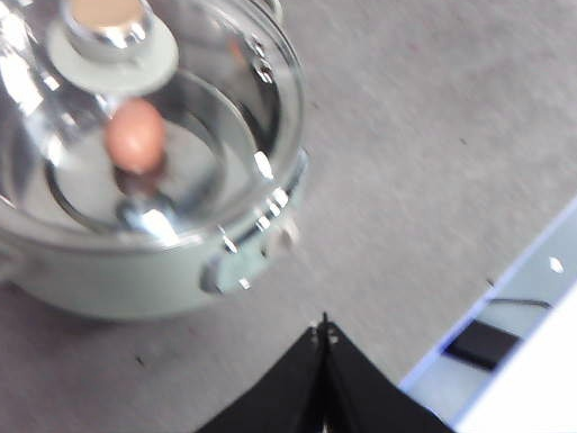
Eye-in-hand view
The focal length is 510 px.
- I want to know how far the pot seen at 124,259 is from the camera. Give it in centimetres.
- 29.7 cm
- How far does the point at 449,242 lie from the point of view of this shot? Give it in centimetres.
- 49.3 cm
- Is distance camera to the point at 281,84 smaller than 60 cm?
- yep
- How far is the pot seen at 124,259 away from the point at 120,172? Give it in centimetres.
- 14.4 cm
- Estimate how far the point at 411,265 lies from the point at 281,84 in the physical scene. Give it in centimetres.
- 21.0 cm
